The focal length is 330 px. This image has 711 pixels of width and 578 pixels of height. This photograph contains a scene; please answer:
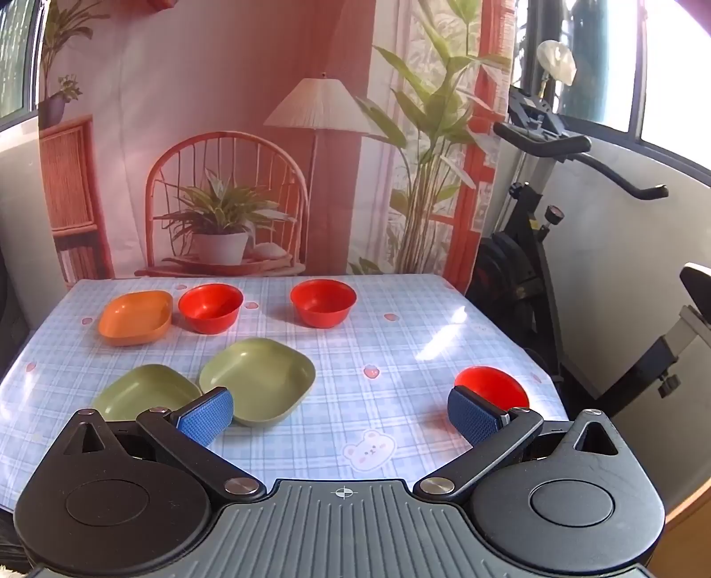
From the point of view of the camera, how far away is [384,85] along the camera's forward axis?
632 mm

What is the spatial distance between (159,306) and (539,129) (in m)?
1.036

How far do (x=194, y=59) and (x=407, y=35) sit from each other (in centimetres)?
48.5

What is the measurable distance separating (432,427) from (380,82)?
71.1cm

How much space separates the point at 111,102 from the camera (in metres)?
0.522

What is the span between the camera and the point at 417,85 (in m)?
0.642

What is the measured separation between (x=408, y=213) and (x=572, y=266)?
2.149ft

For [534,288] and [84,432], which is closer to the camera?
[84,432]

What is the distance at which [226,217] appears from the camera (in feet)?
2.484

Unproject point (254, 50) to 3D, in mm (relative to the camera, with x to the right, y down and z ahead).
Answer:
(-185, -562, 539)

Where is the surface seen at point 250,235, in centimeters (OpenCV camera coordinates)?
(-22.3, -18.8, 79.8)

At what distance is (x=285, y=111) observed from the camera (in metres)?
0.637

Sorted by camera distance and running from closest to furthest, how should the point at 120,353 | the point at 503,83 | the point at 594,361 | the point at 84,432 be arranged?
the point at 84,432 < the point at 120,353 < the point at 503,83 < the point at 594,361

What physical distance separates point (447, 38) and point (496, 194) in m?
0.684

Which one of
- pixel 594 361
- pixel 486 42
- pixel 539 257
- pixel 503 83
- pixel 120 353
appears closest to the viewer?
pixel 120 353

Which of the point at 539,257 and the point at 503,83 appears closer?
the point at 503,83

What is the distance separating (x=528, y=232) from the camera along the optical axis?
2.731 ft

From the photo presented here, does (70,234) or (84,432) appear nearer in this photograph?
(84,432)

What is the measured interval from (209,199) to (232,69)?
31.7 cm

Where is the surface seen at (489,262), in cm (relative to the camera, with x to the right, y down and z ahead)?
(49.3, -15.9, 100.8)

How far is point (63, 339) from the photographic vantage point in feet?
1.579

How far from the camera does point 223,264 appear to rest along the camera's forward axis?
822 millimetres

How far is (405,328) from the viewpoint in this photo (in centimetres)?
61.7
